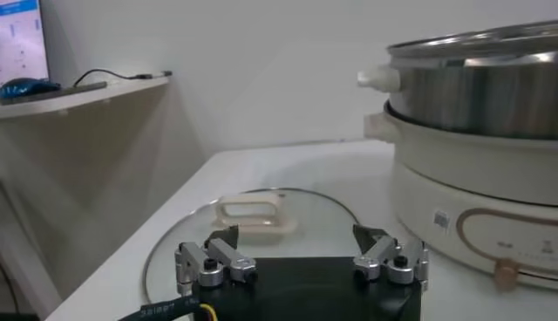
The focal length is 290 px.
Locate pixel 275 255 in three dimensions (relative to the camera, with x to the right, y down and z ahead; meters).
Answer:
(-0.005, 0.110, 0.353)

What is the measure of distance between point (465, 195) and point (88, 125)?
0.904 metres

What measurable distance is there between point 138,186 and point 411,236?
2.527ft

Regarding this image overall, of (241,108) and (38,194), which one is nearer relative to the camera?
(241,108)

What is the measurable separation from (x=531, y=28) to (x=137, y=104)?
0.804 m

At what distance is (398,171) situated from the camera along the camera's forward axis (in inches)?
13.65

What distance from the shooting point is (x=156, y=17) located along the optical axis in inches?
26.32

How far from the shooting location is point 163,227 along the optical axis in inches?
17.79

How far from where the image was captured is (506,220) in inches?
9.51

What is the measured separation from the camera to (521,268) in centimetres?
24.5

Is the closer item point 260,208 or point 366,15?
point 260,208

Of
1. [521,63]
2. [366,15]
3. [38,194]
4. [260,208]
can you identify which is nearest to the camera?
[521,63]

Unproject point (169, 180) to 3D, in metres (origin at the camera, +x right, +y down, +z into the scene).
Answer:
(-0.316, 0.045, 0.828)

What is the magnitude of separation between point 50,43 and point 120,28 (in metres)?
0.217

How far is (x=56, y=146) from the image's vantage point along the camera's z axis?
0.852m

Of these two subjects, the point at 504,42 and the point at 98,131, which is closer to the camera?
the point at 504,42

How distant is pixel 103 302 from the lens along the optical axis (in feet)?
1.051

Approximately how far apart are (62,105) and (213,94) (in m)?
0.328

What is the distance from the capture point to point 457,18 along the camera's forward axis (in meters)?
0.566

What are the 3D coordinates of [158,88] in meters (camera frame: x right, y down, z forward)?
(-0.308, -0.195, 0.731)

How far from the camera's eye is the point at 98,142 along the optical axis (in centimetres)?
82.1

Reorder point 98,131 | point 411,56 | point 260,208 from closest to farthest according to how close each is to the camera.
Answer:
point 411,56
point 260,208
point 98,131

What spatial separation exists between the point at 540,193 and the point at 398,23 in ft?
1.585
